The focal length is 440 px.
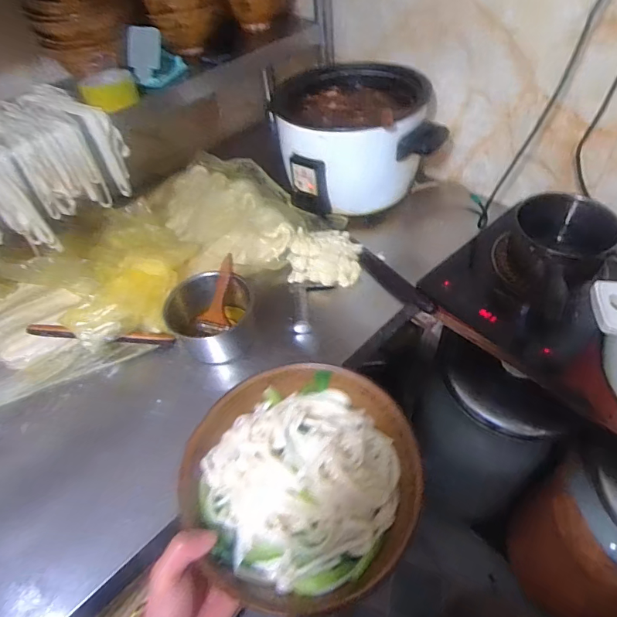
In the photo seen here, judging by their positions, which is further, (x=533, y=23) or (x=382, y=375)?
(x=382, y=375)

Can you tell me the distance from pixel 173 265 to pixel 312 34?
2.308ft

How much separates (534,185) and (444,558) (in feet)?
3.200

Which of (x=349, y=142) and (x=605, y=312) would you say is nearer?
(x=605, y=312)

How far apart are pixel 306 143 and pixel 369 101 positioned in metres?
0.199

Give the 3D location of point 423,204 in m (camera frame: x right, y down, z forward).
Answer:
(0.258, -0.234, 0.978)

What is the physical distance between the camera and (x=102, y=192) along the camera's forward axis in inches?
30.47

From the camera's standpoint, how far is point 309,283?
0.837 metres

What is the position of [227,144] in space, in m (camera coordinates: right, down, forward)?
(-0.223, -0.451, 1.200)

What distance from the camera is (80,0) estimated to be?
2.378 feet

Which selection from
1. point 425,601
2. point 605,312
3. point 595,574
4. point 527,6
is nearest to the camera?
point 605,312

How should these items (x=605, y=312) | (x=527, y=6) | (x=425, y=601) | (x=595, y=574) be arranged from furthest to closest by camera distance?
1. (x=425, y=601)
2. (x=595, y=574)
3. (x=527, y=6)
4. (x=605, y=312)

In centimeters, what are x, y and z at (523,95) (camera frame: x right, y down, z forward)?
(39.7, -39.4, 80.6)

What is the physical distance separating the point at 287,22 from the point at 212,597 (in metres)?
1.127

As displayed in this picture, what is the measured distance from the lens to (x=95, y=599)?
1.780ft

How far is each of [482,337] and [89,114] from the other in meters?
0.785

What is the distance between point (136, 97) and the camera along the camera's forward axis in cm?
76.5

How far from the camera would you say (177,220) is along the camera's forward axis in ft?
3.085

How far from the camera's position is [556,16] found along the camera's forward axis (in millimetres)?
694

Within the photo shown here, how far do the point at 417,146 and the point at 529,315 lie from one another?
1.278 ft

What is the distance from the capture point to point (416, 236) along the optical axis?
93.8cm

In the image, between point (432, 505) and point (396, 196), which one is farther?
point (432, 505)

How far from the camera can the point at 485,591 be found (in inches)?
44.21
